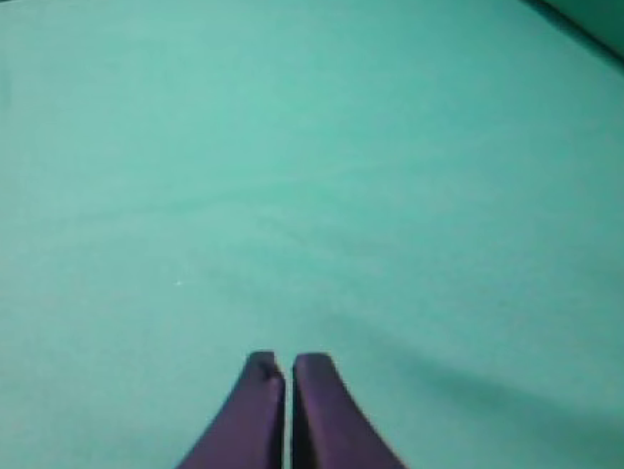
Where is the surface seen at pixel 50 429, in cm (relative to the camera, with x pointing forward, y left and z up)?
(28.3, 10.4, -7.8)

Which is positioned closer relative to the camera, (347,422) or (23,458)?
(347,422)

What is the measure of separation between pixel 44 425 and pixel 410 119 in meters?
0.258

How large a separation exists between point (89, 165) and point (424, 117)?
0.666ft

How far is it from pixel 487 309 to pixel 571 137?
0.445 ft

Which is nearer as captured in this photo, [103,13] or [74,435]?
[74,435]

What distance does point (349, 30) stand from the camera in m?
0.508

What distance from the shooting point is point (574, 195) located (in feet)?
1.167

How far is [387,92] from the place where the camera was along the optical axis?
0.442m

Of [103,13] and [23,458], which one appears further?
[103,13]

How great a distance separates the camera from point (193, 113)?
447 mm

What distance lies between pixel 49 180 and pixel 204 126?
0.098 m

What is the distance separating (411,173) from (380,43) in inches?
5.86

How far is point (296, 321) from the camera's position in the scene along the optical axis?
313 millimetres

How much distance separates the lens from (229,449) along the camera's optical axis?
83 mm

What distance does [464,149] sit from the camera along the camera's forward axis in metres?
0.392

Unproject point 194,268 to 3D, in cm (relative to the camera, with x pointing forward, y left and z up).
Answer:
(34.3, 5.7, -1.6)

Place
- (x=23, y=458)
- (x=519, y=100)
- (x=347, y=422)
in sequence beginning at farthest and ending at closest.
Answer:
(x=519, y=100), (x=23, y=458), (x=347, y=422)

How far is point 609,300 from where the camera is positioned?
30.6 cm

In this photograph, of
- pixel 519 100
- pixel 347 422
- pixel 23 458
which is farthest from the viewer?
pixel 519 100

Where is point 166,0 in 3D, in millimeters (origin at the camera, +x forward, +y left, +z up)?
(579, 123, 197)

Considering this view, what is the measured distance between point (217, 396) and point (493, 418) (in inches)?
4.23

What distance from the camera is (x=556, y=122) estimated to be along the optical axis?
1.319ft
